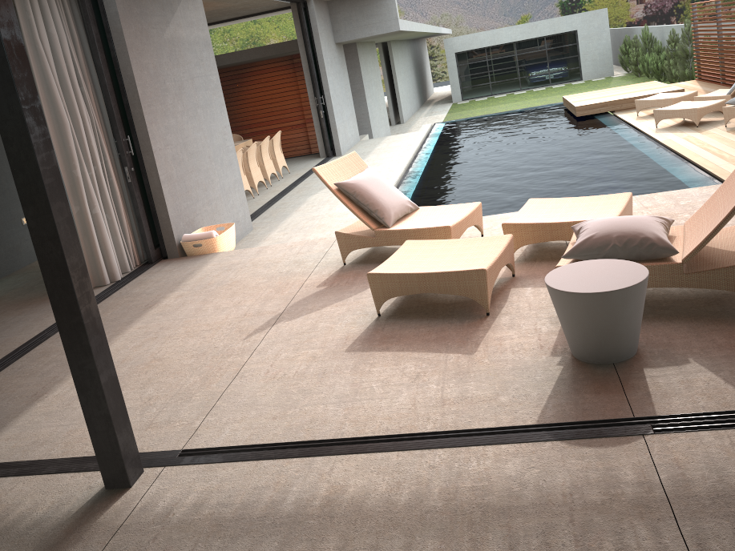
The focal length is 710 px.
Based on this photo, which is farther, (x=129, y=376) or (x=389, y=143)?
(x=389, y=143)

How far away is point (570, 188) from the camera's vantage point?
8301 mm

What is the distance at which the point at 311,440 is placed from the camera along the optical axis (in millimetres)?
3219

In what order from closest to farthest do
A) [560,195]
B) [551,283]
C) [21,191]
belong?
[21,191] → [551,283] → [560,195]

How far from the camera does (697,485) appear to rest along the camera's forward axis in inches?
96.1

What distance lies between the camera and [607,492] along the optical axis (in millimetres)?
2488

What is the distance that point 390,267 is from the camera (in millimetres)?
4524

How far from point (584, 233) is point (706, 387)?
1.20 metres

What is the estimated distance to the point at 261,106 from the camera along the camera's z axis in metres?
19.4

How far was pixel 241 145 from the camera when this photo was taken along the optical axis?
1316 cm

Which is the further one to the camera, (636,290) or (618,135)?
(618,135)

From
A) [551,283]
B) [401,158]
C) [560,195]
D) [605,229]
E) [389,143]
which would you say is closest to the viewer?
[551,283]

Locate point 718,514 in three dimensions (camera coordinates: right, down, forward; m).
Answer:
(1.10, 0.74, 2.30)

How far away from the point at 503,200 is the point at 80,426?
226 inches

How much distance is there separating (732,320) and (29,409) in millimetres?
3850

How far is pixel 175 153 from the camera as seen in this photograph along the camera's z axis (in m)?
7.30

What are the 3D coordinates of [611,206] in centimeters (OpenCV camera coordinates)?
(172, -49, 500)

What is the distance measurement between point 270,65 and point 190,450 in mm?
17125

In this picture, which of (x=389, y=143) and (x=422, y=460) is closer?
(x=422, y=460)

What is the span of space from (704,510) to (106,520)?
7.16ft

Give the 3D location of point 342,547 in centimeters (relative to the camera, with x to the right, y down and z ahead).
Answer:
(-8, 92, 246)

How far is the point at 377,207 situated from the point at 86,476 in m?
3.07

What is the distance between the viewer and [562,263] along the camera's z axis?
3.98 meters
